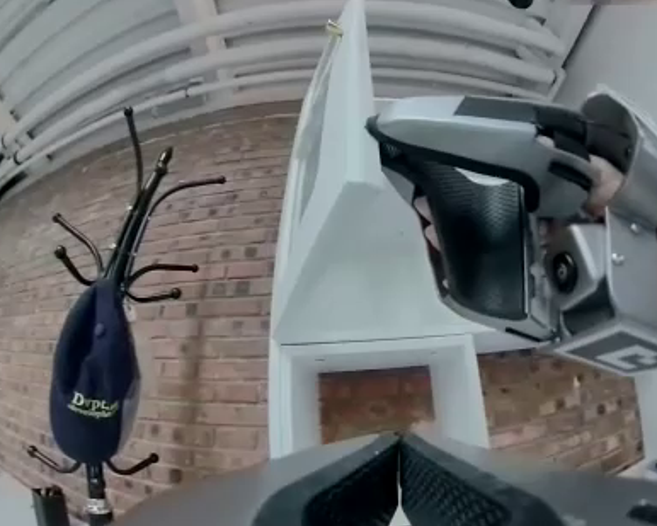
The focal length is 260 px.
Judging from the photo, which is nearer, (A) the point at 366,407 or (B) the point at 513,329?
(B) the point at 513,329

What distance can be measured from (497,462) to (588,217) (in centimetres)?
13.7

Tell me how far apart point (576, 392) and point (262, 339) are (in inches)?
36.89

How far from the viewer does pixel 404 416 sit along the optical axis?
536 mm

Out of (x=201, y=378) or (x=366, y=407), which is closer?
(x=366, y=407)

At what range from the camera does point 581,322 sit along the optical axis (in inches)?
3.30

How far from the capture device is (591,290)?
75 millimetres

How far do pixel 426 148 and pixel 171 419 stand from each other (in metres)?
0.84

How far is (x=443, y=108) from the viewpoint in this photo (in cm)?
11.7

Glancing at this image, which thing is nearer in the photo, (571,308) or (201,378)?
(571,308)

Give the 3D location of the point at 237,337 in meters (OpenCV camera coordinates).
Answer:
(-0.258, 0.199, 0.702)

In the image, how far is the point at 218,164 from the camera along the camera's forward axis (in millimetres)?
1089

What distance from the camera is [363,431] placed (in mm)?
534

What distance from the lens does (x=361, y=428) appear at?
53.9cm

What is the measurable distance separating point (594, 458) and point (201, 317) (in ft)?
4.15

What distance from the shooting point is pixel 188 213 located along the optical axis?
967 mm

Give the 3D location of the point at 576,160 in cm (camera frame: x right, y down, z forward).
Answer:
(11.8, -5.8, 8.9)

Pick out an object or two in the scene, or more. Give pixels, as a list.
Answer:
- door (336, 179)
